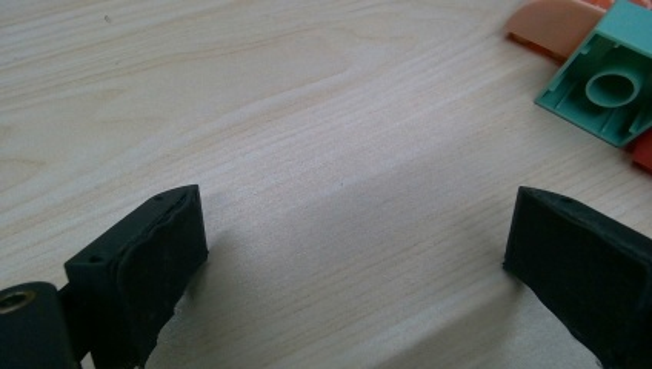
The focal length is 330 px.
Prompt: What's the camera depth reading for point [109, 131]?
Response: 121 millimetres

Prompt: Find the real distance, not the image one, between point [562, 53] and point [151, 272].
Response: 160 millimetres

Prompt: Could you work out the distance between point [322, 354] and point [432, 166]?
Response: 68 millimetres

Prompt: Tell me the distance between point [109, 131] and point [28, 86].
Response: 44 millimetres

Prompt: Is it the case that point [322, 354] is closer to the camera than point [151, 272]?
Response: No

